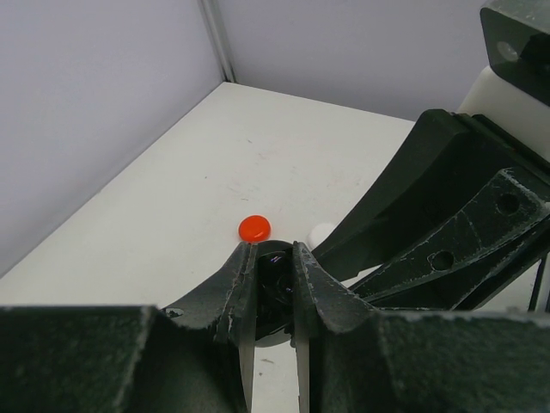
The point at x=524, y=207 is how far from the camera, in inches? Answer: 4.7 in.
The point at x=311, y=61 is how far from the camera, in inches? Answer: 27.8 in.
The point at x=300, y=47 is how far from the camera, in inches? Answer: 27.4 in.
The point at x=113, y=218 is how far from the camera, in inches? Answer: 23.7 in.
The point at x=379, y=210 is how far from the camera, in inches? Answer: 6.5 in.
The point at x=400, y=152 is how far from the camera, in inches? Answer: 6.5 in.
